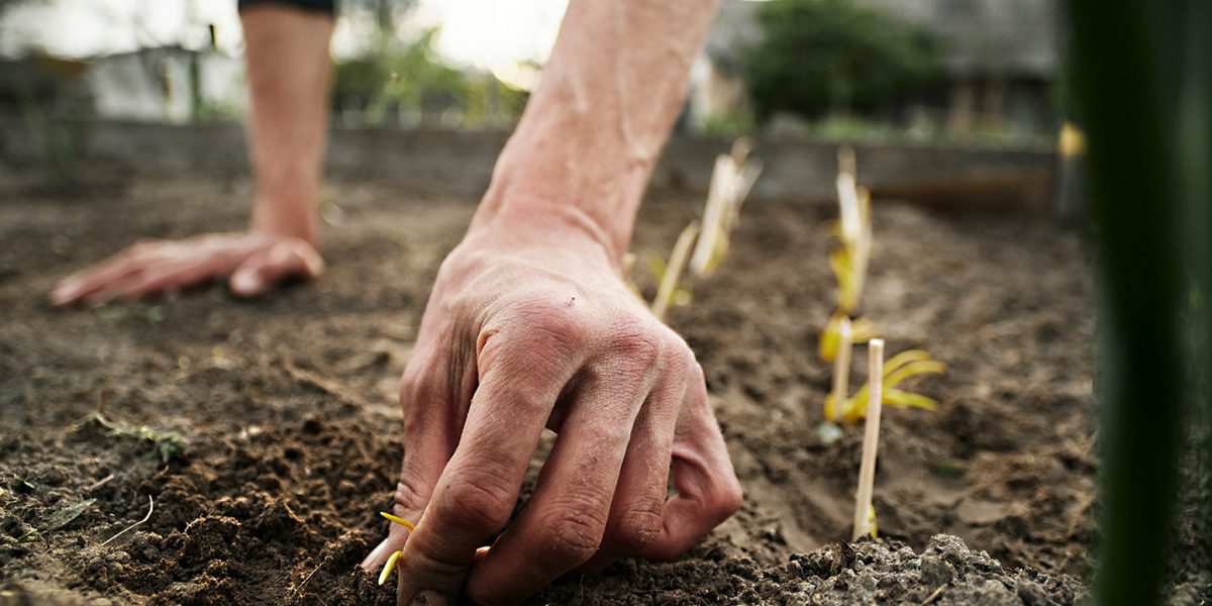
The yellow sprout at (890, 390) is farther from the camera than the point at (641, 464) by 23.0 cm.
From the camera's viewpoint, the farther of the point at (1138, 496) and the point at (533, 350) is the point at (533, 350).
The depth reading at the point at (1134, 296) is 26.0 cm.
